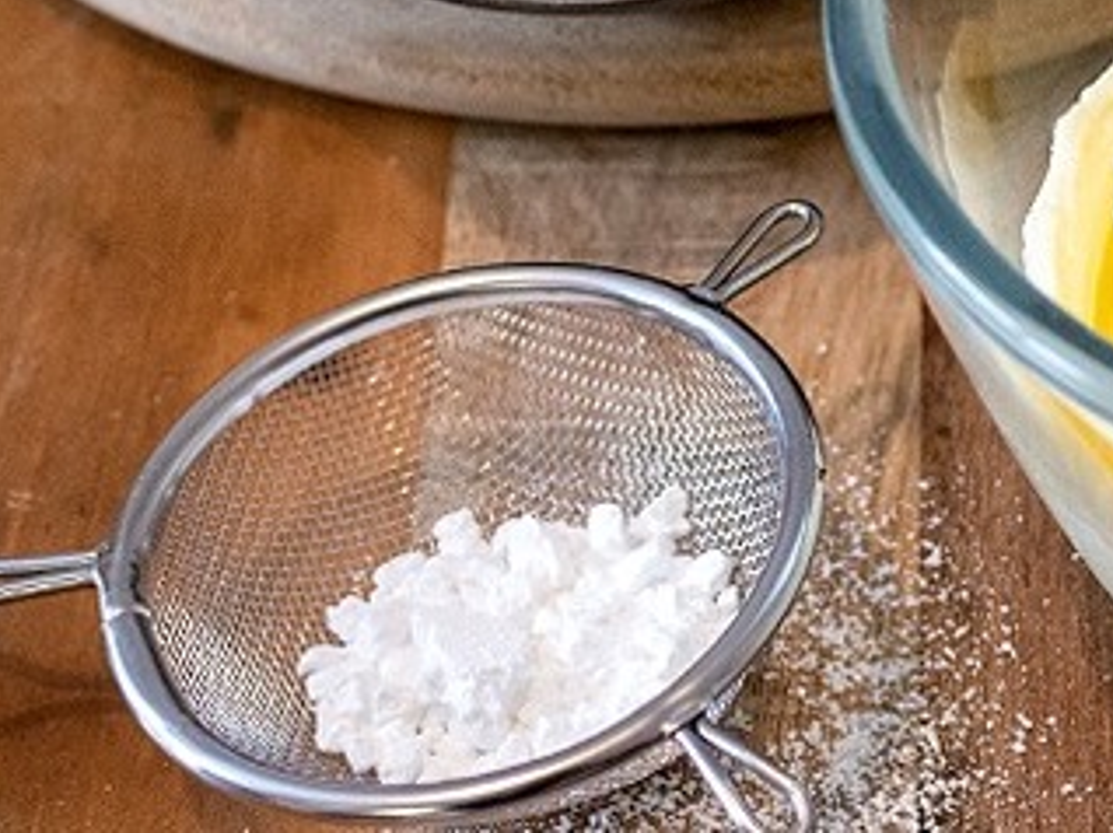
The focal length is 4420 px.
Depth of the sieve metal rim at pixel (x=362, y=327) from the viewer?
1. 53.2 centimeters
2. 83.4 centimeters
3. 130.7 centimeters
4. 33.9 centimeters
1. 53.2 centimeters
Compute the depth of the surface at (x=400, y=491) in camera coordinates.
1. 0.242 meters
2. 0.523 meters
2. 0.523 meters
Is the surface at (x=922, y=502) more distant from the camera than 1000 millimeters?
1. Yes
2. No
2. No
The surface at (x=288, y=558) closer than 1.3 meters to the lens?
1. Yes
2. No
1. Yes
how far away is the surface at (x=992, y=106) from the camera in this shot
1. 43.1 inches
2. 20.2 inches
2. 20.2 inches
